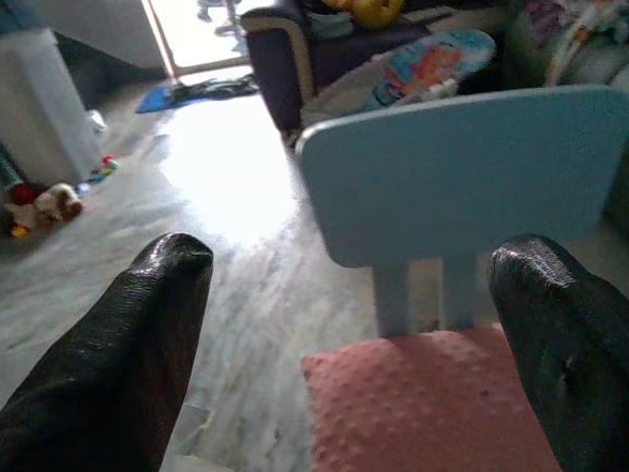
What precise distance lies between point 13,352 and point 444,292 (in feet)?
3.715

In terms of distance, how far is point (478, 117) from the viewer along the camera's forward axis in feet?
1.505

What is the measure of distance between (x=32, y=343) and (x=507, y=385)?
3.845ft

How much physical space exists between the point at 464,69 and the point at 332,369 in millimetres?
1141

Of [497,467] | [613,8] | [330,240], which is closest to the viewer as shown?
[497,467]

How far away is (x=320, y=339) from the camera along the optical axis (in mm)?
1025

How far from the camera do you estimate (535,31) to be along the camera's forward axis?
1252 millimetres

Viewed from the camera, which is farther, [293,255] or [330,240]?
[293,255]

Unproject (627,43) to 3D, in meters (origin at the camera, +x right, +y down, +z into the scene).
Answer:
(0.731, -0.451, 1.004)

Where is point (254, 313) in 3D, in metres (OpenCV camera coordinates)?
(-0.151, 0.196, 1.119)

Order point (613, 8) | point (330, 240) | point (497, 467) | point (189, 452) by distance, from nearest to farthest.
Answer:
point (497, 467)
point (330, 240)
point (189, 452)
point (613, 8)

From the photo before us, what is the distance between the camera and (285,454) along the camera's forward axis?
2.761 feet

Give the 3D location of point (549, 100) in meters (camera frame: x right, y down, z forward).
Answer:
(0.246, -0.142, 0.451)

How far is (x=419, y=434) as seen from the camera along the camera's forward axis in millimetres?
464

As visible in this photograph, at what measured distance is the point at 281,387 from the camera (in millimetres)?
947

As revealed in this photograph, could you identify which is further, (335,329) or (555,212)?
(335,329)

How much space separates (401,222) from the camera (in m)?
0.510

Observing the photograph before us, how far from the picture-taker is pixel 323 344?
1.014m

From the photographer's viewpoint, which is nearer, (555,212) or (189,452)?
(555,212)

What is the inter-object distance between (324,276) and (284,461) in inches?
18.92

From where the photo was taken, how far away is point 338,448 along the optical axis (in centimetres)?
47.2

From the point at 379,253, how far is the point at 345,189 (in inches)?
3.66

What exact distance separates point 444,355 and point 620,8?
1.030 metres
